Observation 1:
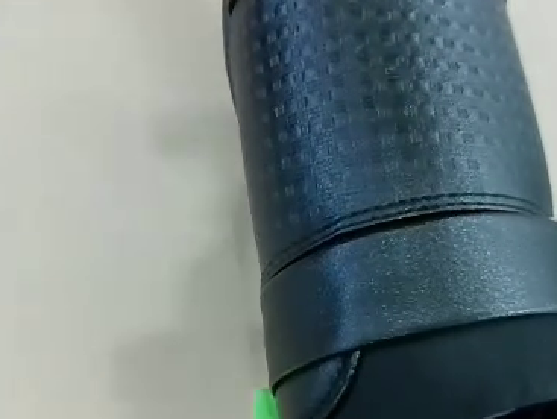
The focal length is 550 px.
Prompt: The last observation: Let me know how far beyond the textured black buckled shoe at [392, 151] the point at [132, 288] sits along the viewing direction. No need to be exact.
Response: by 5 in

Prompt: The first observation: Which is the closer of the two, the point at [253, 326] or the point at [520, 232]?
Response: The point at [520, 232], it seems.

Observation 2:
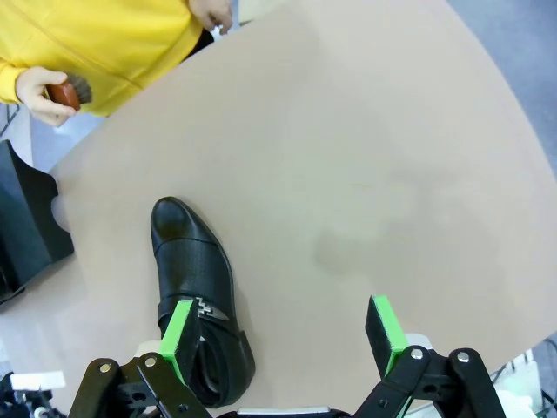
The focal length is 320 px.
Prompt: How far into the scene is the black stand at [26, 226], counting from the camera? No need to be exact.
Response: About 16 in.

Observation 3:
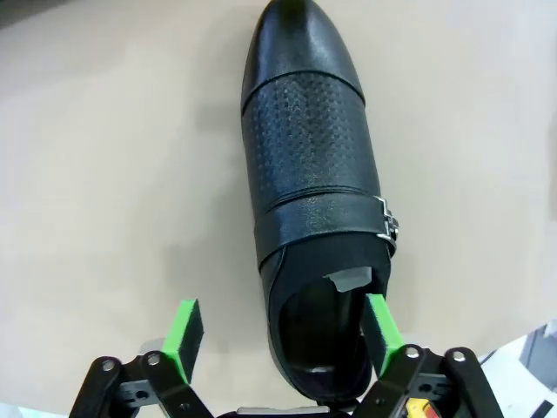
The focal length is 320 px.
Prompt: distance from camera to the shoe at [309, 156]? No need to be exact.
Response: Close to 6 in.

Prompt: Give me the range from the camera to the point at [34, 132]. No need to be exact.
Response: 7 in, roughly.

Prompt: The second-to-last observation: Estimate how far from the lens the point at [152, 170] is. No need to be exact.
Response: It's about 17 in away.

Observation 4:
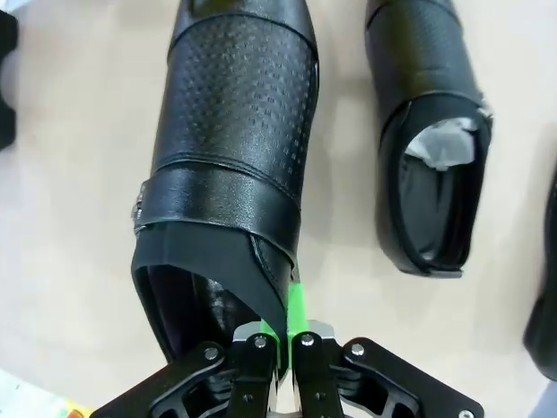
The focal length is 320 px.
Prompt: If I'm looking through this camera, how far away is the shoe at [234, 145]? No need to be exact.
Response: Close to 5 in.

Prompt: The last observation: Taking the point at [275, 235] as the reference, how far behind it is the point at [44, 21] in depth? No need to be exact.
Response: Roughly 6 in farther from the camera.

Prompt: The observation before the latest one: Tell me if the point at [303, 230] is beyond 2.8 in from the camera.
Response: yes

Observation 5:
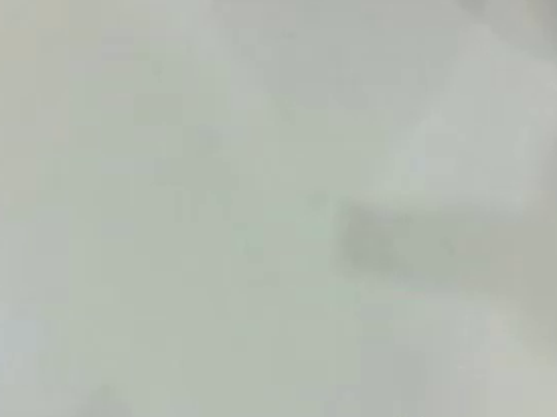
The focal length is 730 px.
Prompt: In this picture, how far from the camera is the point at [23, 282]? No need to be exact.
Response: Roughly 15 in from the viewpoint.

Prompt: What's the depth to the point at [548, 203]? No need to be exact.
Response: Estimated at 12 in.

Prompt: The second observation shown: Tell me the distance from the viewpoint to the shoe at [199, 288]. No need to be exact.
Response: About 14 in.

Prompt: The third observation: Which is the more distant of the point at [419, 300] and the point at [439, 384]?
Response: the point at [419, 300]

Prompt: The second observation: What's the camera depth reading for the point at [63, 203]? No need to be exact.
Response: The depth is 19 in.

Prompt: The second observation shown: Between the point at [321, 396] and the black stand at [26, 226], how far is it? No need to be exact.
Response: Roughly 21 in.

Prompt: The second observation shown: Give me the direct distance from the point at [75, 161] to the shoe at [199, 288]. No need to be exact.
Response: roughly 14 in

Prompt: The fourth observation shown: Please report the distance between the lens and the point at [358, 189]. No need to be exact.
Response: I'd estimate 11 in.

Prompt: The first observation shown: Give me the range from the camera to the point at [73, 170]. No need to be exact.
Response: About 9 in from the camera.

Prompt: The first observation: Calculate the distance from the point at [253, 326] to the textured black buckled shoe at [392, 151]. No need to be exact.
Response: Roughly 6 in.

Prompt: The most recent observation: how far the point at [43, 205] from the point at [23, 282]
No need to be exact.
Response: About 2 in apart.

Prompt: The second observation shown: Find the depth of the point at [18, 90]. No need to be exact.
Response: It's 15 in away.

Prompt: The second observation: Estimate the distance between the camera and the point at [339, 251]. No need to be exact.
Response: Maybe 15 in.

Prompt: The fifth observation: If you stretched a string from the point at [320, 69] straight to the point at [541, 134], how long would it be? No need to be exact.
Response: That's roughly 4 in.

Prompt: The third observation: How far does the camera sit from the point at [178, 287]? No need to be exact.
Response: That's 9 in.

